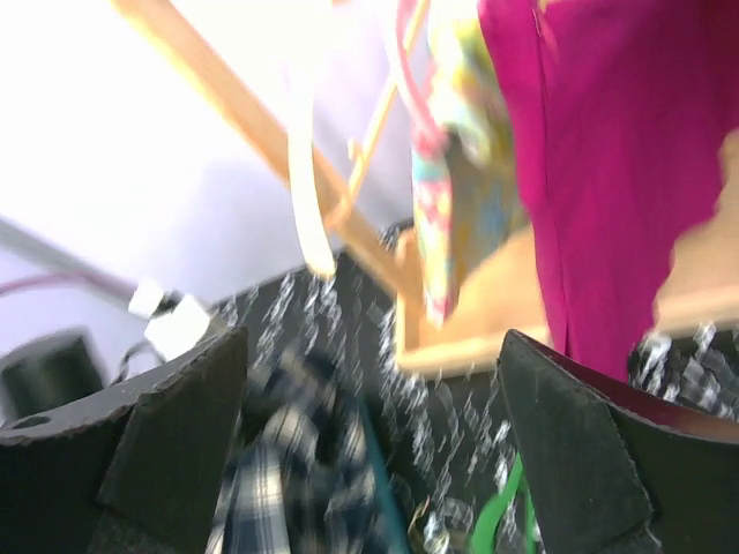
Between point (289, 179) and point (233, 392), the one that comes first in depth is point (233, 392).
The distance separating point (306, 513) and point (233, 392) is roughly forty-one centimetres.
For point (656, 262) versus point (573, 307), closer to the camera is point (573, 307).
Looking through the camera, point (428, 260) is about thirty-three centimetres away.
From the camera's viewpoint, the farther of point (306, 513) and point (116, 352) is point (116, 352).
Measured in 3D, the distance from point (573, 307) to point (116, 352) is ninety centimetres.
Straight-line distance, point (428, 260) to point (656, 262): twenty-five centimetres.
